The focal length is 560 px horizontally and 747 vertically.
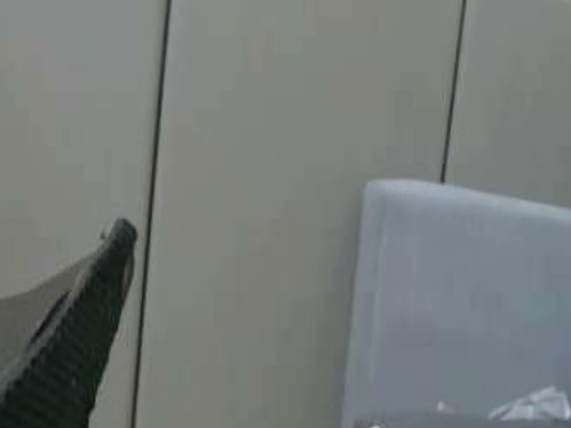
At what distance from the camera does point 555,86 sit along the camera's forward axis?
111.5cm

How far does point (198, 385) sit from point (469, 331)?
0.502 meters

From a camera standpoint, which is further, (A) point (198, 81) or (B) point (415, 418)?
(A) point (198, 81)

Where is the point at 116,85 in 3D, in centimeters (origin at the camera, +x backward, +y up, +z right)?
(-101.5, 16.6, -29.4)

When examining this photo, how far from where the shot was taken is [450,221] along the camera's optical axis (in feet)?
3.063

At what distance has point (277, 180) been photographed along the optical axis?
3.461 feet

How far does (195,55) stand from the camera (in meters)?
1.029

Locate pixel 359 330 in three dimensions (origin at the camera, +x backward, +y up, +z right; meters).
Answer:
(-0.984, -0.156, 0.132)

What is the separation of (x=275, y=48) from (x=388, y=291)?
1.290 feet

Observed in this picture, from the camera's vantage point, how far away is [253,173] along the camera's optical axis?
1.049 meters

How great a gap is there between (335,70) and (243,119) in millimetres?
186

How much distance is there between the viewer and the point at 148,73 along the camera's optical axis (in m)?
1.021

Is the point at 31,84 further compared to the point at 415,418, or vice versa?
the point at 31,84

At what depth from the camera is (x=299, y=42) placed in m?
1.049

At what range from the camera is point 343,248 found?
107.6 centimetres

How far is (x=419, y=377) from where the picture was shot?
91.8 centimetres

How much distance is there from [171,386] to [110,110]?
0.388 metres

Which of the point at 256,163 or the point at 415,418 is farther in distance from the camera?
the point at 256,163

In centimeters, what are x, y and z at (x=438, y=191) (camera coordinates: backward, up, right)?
(-95.5, 2.8, 26.4)

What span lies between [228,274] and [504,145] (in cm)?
58.2

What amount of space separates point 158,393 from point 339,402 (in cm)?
34.4
